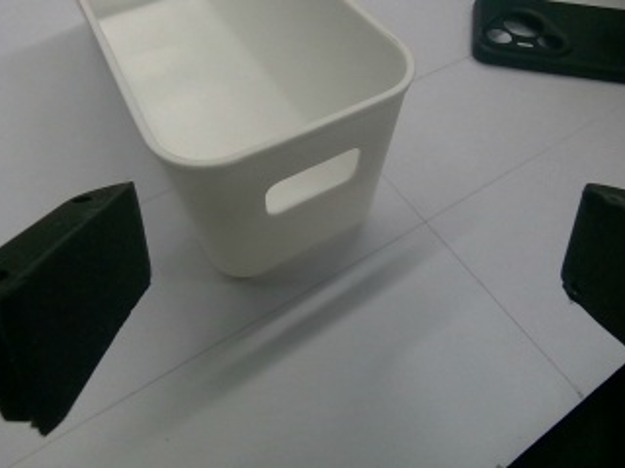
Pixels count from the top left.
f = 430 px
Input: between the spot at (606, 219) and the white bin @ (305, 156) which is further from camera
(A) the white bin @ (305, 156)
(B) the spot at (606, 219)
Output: (A) the white bin @ (305, 156)
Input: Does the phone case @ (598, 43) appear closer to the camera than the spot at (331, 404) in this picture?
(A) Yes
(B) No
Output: (B) No
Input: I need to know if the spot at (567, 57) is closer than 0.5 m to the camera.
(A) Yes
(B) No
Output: (A) Yes
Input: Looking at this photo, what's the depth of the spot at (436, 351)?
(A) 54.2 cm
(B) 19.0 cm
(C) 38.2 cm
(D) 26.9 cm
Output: (B) 19.0 cm
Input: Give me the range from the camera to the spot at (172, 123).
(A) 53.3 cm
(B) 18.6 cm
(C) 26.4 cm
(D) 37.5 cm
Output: (C) 26.4 cm
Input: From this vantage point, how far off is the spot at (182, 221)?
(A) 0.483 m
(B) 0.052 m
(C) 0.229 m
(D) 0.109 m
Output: (C) 0.229 m
